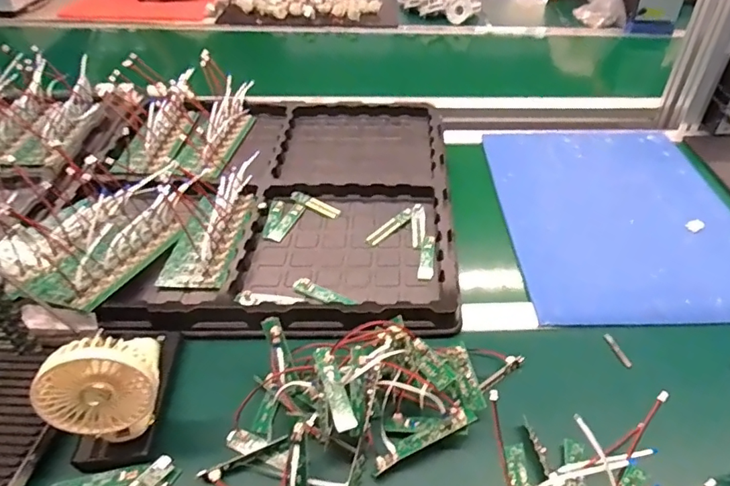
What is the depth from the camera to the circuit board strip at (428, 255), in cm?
68.3
